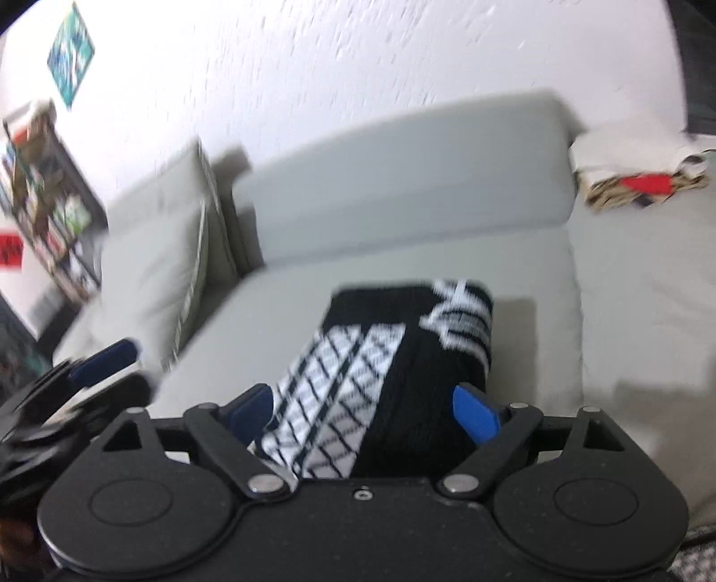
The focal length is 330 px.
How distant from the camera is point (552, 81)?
47.1 centimetres

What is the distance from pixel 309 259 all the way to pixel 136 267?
54.1cm

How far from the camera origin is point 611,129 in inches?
15.47

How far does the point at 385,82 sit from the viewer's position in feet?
2.004

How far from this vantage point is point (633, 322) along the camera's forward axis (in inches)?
10.90

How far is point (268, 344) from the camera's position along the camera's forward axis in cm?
58.8

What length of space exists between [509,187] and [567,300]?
24.9cm

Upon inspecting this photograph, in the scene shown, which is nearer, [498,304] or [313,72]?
[498,304]

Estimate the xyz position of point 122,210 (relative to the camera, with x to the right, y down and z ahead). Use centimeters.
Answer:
(-96.3, -38.9, 102.0)

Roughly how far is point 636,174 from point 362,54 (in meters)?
0.592

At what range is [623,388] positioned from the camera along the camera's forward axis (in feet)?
0.805

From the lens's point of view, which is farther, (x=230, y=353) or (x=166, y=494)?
(x=230, y=353)

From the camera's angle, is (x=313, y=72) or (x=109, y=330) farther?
(x=109, y=330)

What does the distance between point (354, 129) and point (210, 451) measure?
799mm

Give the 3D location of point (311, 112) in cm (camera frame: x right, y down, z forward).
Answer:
(-13.6, -48.8, 71.9)

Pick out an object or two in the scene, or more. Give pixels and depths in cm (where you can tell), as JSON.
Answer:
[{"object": "grey sofa seat", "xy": [287, 323], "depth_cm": 61.8}, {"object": "shelf", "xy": [49, 211]}, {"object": "grey cushion", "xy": [157, 251], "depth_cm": 77.5}, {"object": "folded black-and-white patterned garment", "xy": [389, 372]}]

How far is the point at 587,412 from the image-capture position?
8.2 centimetres

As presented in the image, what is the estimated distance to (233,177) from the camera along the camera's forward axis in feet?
3.079
